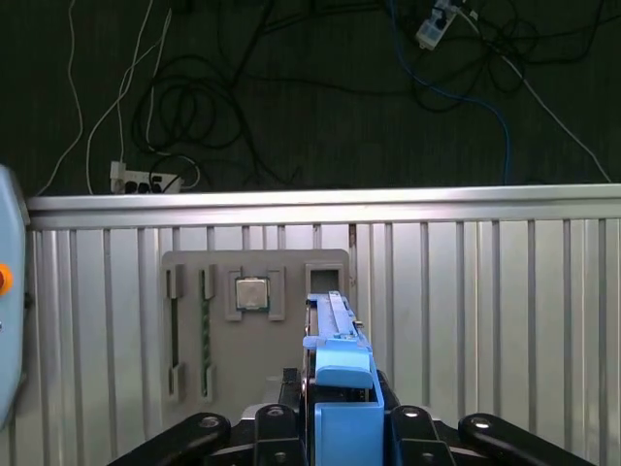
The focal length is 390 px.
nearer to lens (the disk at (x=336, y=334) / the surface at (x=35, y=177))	the disk at (x=336, y=334)
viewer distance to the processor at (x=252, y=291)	0.41 meters
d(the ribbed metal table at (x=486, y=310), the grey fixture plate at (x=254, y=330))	0.26 meters
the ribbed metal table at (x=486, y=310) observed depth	0.43 meters
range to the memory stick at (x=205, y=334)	0.41 meters
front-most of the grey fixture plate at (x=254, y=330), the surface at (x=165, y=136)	the grey fixture plate at (x=254, y=330)
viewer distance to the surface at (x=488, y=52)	1.24 meters
